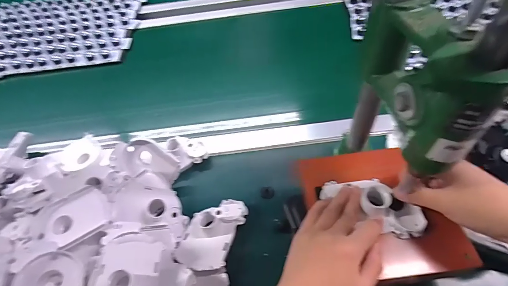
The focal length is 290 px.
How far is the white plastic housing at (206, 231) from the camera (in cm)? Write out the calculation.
Edge pixels: (227, 199), (194, 270)
True span: about 10.6 cm
Apparent span = sqrt((227 - 194)^2 + (270 - 199)^2) = 78 px
Distance = focal length * true span / apparent span = 290 * 10.6 / 78 = 39.4 cm
